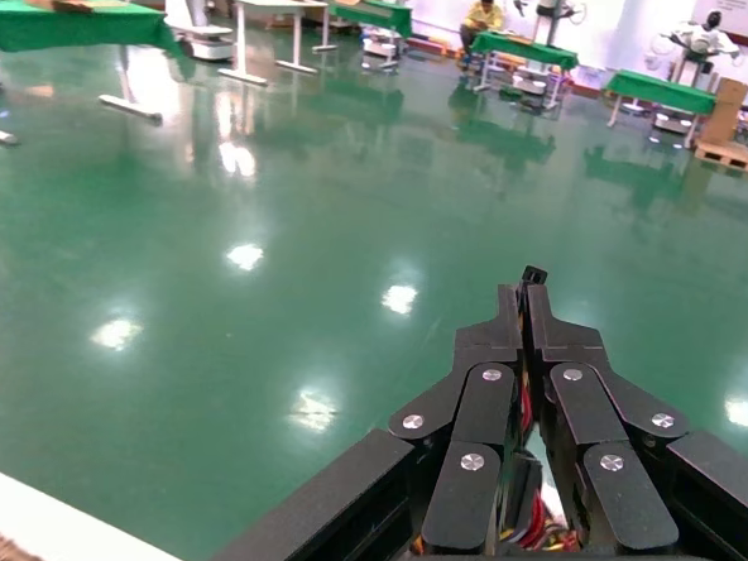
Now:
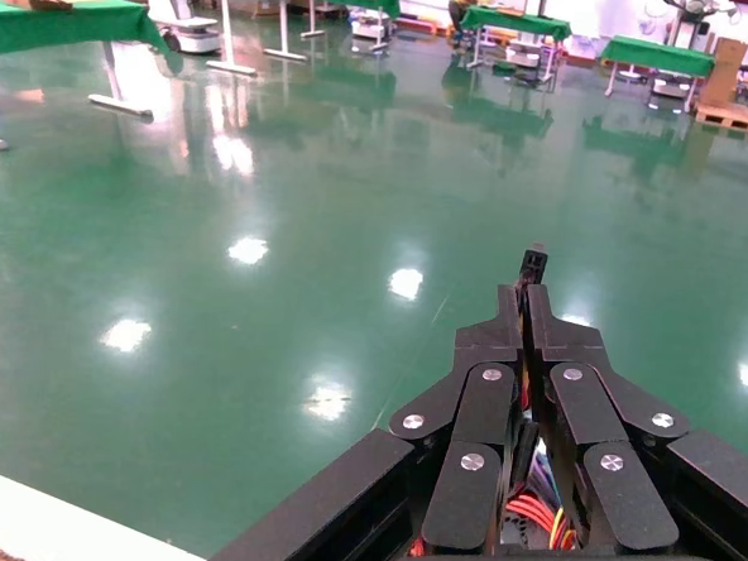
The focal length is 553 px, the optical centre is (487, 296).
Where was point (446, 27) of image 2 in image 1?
[456, 49]
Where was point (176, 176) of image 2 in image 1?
[180, 180]
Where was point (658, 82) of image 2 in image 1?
[660, 117]
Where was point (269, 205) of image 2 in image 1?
[270, 213]
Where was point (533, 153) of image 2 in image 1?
[534, 178]
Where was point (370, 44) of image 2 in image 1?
[381, 62]
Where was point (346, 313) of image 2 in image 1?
[341, 327]
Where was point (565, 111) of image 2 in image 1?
[568, 139]
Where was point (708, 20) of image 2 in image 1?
[711, 61]
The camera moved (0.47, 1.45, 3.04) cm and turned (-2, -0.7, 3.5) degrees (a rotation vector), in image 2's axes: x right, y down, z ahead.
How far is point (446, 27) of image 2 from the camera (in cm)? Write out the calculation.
Match in image 1: (456, 49)
Lens distortion: small
With the camera's turn undone = (456, 49) rotated by (2, 0.7, -3.5) degrees = (446, 28)
Shift in y = 28 - 27 = 1 px, too small to triangulate
Estimated depth ≈ 783.1 cm
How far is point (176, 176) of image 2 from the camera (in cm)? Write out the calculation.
Match in image 1: (180, 180)
Lens distortion: small
With the camera's turn undone = (180, 180) rotated by (2, 0.7, -3.5) degrees = (179, 179)
Shift in x = 179 - 176 = 3 px, too small to triangulate
Estimated depth ≈ 292.9 cm
